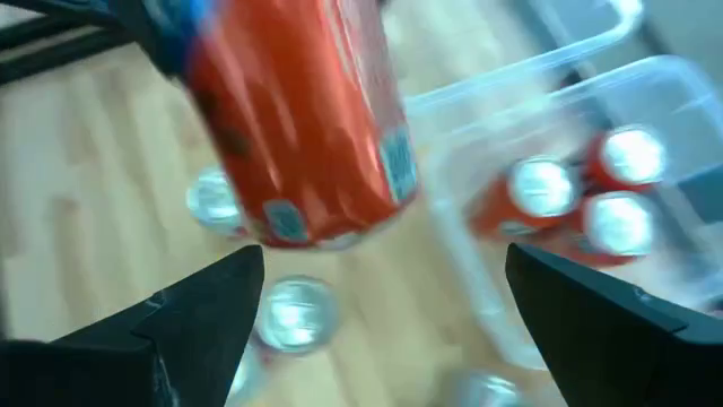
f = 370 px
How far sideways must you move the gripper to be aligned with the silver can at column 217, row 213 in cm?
left 13.2 centimeters
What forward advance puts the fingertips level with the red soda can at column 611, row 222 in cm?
around 19.1 centimeters
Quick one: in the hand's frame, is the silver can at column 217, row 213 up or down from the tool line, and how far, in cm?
down 6.2 centimeters
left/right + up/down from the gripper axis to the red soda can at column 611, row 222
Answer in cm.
right 20.5 centimeters / down 7.0 centimeters
